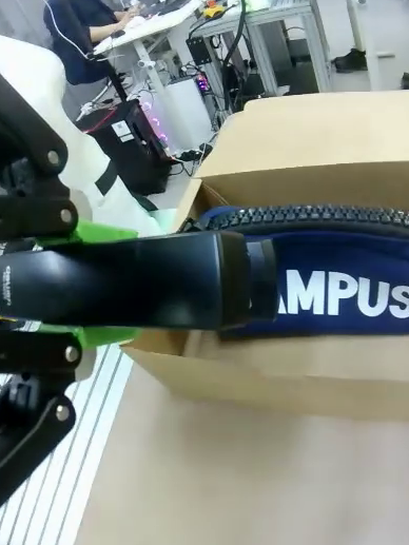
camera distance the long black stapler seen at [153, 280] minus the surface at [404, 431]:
-12 centimetres
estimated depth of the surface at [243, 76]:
198 centimetres
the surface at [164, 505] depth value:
26 centimetres
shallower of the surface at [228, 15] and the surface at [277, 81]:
the surface at [228, 15]
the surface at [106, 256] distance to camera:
11 centimetres
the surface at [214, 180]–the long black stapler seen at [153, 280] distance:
26 centimetres
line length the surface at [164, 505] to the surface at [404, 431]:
19 centimetres
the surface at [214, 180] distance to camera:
35 centimetres
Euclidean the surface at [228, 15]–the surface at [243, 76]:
51 centimetres
